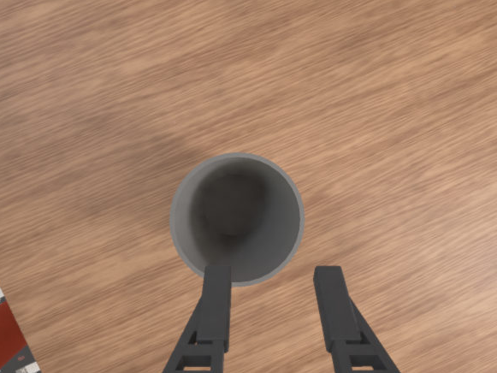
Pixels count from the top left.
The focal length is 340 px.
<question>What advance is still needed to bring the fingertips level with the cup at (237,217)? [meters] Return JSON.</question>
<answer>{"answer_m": 0.141}</answer>
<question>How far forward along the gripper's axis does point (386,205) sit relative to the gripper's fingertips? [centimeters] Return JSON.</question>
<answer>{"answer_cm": 15.6}</answer>
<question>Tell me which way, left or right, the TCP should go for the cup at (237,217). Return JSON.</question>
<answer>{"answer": "left"}</answer>
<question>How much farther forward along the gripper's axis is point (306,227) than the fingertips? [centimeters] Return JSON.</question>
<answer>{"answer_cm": 14.2}</answer>
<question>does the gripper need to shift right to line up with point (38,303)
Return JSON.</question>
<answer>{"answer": false}</answer>
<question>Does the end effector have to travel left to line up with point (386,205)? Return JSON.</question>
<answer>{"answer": false}</answer>
